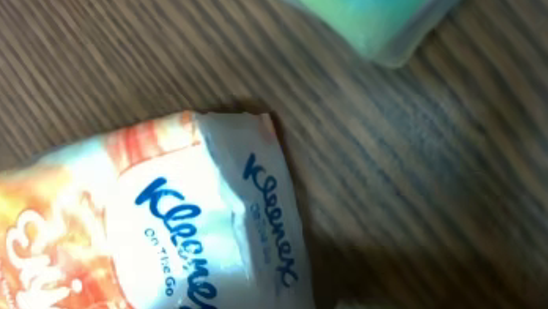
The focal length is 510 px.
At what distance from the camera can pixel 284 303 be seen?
92mm

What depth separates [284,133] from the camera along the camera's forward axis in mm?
107

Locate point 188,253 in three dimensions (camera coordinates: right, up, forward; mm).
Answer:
(-14, -16, 84)

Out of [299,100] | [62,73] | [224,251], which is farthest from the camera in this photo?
[62,73]

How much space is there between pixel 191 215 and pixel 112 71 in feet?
0.180

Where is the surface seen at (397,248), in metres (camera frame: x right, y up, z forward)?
(0.025, -0.019, 0.100)

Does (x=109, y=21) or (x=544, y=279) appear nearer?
(x=544, y=279)

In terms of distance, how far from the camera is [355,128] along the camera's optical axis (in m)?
0.101

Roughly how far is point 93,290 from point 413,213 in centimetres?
6.2

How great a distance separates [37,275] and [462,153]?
84 millimetres

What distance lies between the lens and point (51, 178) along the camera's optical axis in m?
0.094

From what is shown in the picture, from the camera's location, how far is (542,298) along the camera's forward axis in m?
0.091

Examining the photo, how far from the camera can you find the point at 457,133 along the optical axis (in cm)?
9.4

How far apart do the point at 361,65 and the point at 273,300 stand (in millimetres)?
47

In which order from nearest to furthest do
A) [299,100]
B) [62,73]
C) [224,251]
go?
[224,251], [299,100], [62,73]

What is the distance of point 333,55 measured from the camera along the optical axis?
0.101 meters

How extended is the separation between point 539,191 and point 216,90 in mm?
67

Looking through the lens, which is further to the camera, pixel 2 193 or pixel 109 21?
pixel 109 21

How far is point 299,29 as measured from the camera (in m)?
0.103

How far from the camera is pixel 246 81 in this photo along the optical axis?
0.358 feet

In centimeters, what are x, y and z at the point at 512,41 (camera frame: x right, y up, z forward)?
(4.1, 1.9, 8.8)

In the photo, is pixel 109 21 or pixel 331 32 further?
pixel 109 21

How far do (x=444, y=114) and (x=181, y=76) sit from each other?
0.057 m
